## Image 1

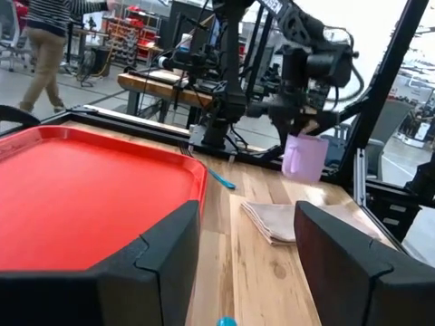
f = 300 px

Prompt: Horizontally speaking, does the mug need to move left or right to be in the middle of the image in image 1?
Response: left

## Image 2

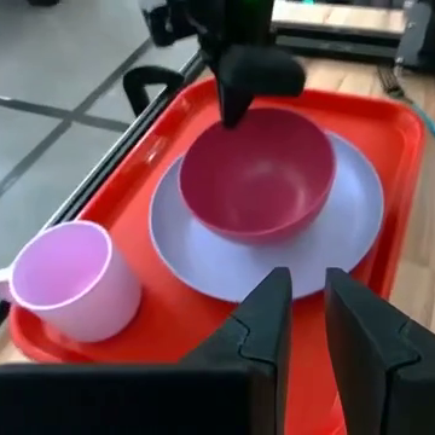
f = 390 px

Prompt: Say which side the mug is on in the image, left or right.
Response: left

